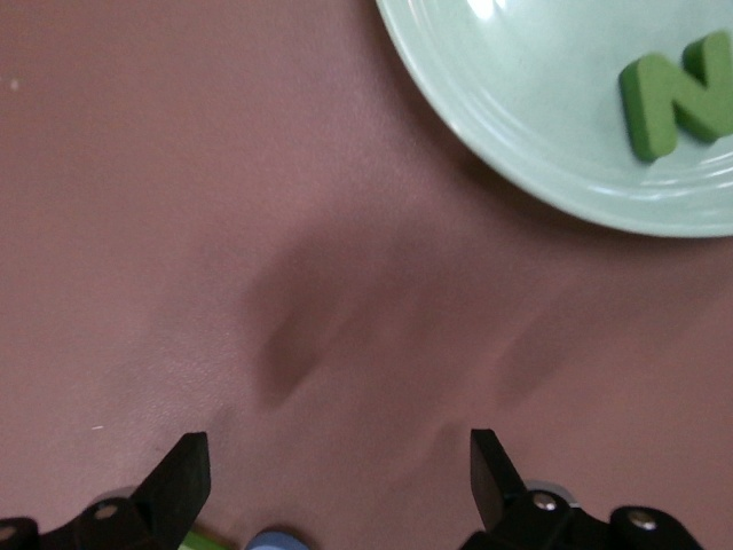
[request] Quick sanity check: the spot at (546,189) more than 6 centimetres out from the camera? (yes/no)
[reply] yes
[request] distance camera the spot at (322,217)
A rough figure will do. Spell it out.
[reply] sixteen centimetres
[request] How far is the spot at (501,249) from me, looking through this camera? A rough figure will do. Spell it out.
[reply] sixteen centimetres
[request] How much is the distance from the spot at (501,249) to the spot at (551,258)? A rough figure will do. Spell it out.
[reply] two centimetres
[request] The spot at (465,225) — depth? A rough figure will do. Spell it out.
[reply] sixteen centimetres
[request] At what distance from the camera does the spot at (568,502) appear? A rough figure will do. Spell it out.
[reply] ten centimetres
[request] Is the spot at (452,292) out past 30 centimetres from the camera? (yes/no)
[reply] no
